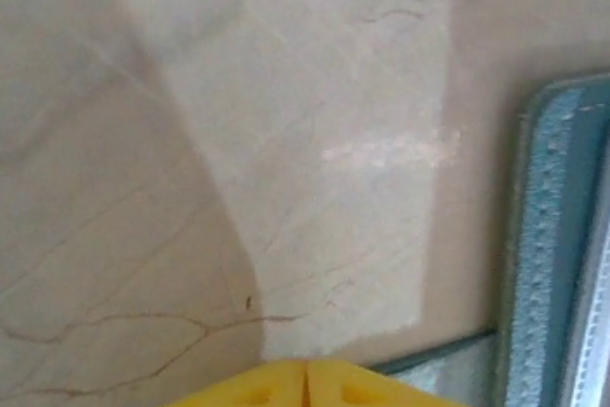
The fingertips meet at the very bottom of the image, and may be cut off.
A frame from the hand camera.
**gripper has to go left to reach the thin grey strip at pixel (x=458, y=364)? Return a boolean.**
False

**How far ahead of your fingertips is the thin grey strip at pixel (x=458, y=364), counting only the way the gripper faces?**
Still 0.5 inches.

